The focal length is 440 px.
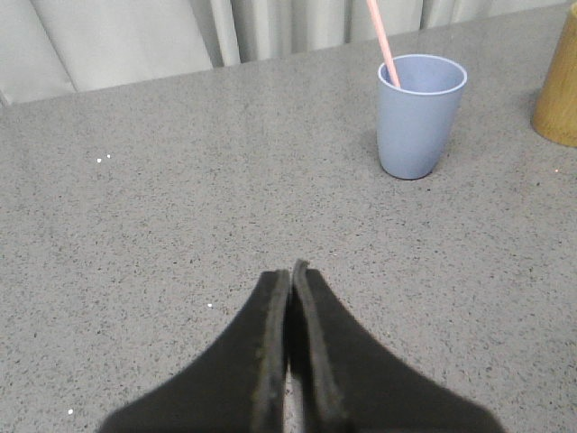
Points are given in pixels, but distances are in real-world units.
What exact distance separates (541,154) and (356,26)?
400mm

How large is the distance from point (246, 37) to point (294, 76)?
11.4cm

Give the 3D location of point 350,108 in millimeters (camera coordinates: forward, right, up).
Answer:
(568, 78, 113)

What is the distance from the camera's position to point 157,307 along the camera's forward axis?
1.162 feet

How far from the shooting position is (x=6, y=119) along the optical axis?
1.922ft

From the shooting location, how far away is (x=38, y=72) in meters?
0.595

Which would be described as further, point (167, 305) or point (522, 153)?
point (522, 153)

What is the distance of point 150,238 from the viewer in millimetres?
411

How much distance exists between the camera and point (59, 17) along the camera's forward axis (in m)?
0.578

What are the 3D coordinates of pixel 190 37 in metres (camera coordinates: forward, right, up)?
(0.637, -0.142, 0.228)

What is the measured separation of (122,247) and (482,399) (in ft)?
1.025

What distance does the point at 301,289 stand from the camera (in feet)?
0.347

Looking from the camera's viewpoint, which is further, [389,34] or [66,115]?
[389,34]

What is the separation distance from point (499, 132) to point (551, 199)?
0.117m

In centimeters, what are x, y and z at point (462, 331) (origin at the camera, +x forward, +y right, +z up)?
(32.6, 12.6, -9.9)

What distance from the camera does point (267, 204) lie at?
0.439 meters

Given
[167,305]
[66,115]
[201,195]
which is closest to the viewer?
[167,305]

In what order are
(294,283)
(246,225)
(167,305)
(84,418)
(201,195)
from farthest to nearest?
(201,195)
(246,225)
(167,305)
(84,418)
(294,283)

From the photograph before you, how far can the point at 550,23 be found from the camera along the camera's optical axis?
735 millimetres

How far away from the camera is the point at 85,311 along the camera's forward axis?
0.355m

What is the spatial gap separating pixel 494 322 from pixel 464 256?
0.209 feet

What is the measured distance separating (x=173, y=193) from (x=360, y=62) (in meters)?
0.365
